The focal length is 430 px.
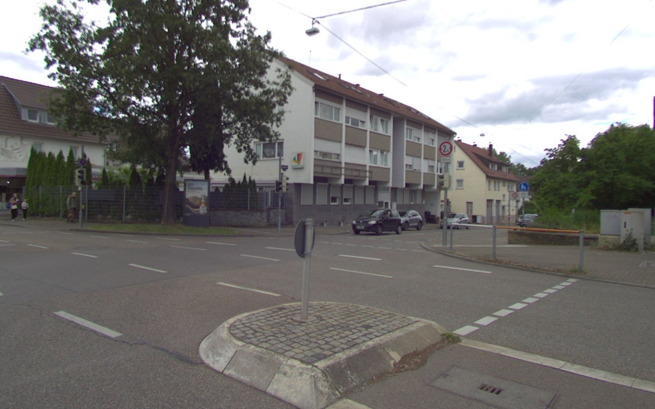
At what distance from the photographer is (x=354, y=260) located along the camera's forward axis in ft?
39.5

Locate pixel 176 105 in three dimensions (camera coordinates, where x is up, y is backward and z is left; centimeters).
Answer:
(465, -1986, 730)

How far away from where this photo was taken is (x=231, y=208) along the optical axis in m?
26.1

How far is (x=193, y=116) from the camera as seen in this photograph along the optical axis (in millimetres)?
20777

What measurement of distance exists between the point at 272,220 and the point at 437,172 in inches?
1022

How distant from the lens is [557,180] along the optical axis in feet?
77.5

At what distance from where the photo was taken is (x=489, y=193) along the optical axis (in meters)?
63.1

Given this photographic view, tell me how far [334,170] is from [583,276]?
2322 centimetres

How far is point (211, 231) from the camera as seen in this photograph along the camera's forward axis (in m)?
20.7

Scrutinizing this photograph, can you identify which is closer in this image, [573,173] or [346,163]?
[573,173]

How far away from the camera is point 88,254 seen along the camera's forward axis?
11.2 meters

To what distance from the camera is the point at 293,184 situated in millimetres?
30594

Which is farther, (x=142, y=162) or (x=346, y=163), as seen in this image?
(x=346, y=163)

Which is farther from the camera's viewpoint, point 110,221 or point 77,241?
point 110,221

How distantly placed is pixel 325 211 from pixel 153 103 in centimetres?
1582

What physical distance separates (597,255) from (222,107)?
17126 millimetres

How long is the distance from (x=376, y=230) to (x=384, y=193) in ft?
59.2

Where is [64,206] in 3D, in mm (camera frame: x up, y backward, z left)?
(-162, -23740, 15456)

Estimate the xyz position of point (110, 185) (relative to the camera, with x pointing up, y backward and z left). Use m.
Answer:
(1.21, -27.22, 14.46)

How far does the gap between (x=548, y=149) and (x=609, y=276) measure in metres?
17.1

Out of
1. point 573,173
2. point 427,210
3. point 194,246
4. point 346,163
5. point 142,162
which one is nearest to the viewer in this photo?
point 194,246

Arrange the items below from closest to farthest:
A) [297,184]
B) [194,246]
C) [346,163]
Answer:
1. [194,246]
2. [297,184]
3. [346,163]

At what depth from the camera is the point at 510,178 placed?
7237cm
